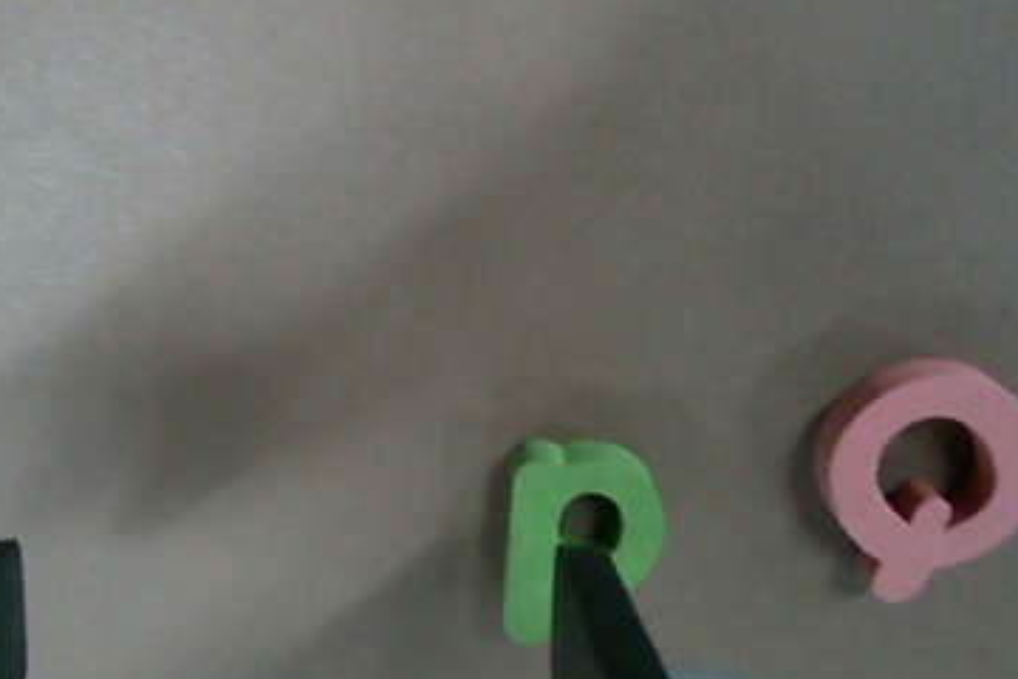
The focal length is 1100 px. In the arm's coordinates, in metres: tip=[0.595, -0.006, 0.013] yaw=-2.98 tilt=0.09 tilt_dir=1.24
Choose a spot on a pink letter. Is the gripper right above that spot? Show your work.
Pink letter: pixel (928, 471)
Going straight down, the gripper lands at: (297, 557)
Error right in the picture ≈ 0.102 m
Error up in the picture ≈ 0.016 m
Picture right, in the arm's axes = (cos(yaw), sin(yaw)) = (cos(-2.98), sin(-2.98)) = (-0.987, -0.161)
Picture up, in the arm's axes = (-sin(yaw), cos(yaw)) = (0.161, -0.987)
Move = error right * picture right + error up * picture up = 0.102 * (-0.987, -0.161) + 0.016 * (0.161, -0.987) = (-0.098, -0.032) m
Goal = tip + move = (0.595, -0.006) + (-0.098, -0.032) = (0.497, -0.038) m
Distance to move = sqrt((-0.098)^2 + (-0.032)^2) = 0.103 m
Lined up (within 0.02 m)? 0.103 >= 0.02, so no
